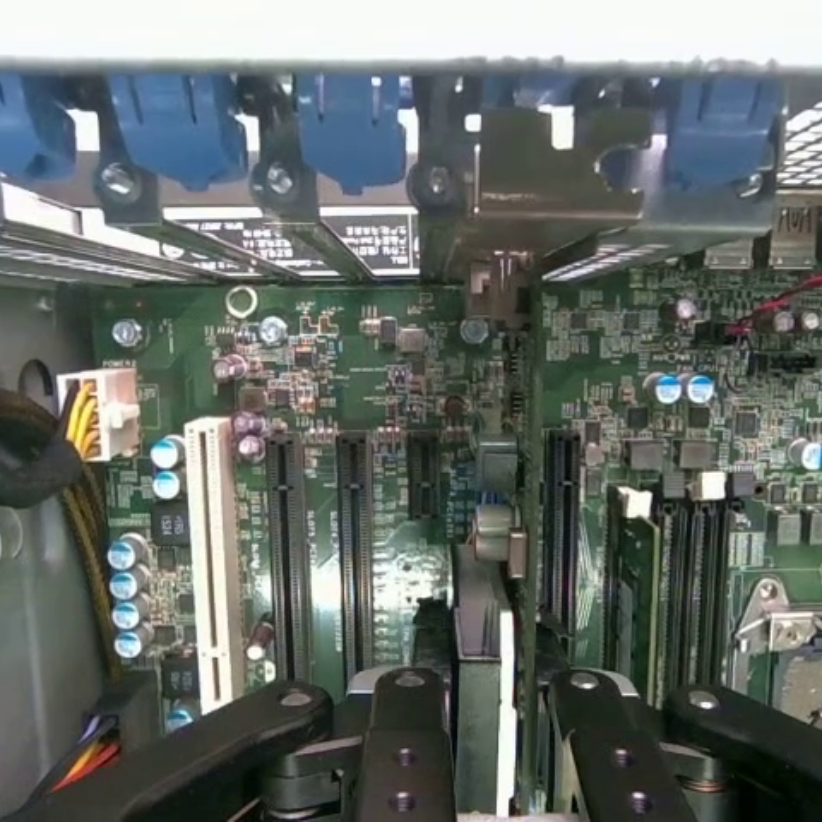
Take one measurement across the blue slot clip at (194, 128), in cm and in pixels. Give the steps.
Real span ~ 1.2 cm
Edges: (122, 136), (238, 124)
Span in pixels = sqrt((238 - 122)**2 + (136 - 124)**2) = 117 px
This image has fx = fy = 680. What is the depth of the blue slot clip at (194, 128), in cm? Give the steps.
Distance = focal length * real span / span in pixels = 680 * 1.2 / 117 = 7.0 cm
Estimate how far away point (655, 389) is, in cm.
19.6
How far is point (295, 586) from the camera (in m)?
0.203
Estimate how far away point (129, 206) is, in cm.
8.6
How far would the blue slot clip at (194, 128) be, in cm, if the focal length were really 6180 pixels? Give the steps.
Distance = focal length * real span / span in pixels = 6180 * 1.2 / 117 = 63.4 cm
